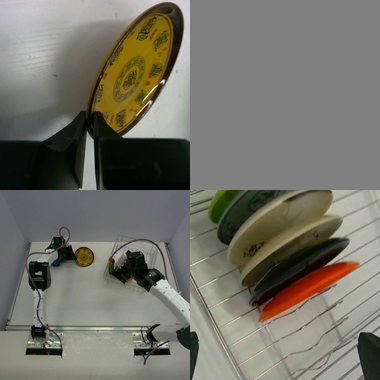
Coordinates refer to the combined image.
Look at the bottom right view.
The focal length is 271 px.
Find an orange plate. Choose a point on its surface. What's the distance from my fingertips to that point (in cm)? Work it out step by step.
Where the fingertips would meet: pixel (277, 339), depth ≈ 14.9 cm
Orange plate: pixel (309, 289), depth ≈ 28.7 cm
Ahead = object depth - fingertip depth = 28.7 - 14.9 = 13.8 cm
Right of the fingertips ≈ 3.2 cm
Down from the fingertips ≈ -3.1 cm
Total distance = √(ahead² + right² + down²) = √(13.8² + 3.2² + (-3.1)²) = 14.5 cm
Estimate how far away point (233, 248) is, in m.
0.30
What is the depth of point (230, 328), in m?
0.39
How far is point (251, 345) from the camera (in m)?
0.40
